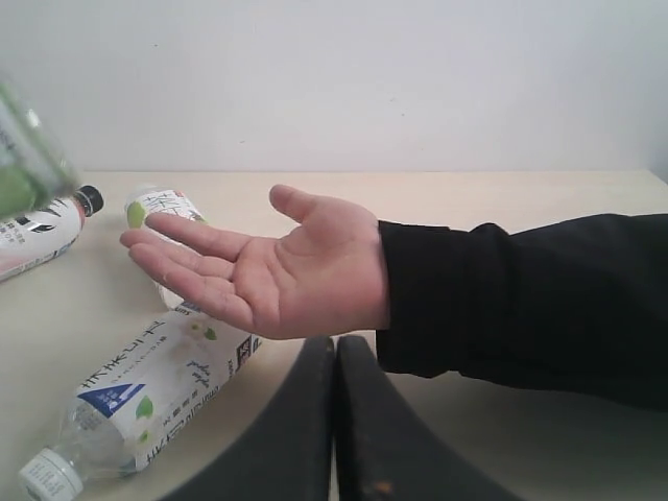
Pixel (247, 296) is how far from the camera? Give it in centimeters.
26.5 centimeters
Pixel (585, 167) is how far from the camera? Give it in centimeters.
68.5 centimeters
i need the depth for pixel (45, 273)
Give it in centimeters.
49.4 centimeters
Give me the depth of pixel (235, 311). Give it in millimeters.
261 millimeters
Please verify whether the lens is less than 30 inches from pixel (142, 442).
Yep
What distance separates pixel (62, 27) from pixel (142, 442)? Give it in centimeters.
51.7 centimeters
